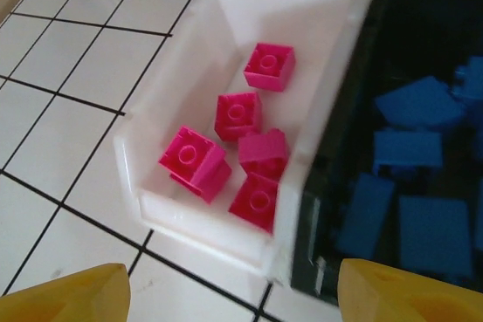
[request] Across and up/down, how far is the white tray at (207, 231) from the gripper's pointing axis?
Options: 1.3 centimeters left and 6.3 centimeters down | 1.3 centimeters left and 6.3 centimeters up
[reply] 1.3 centimeters left and 6.3 centimeters down
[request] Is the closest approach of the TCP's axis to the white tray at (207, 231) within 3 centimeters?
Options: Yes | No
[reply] No
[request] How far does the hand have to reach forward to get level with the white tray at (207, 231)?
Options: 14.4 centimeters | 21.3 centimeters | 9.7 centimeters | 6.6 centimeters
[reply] 9.7 centimeters
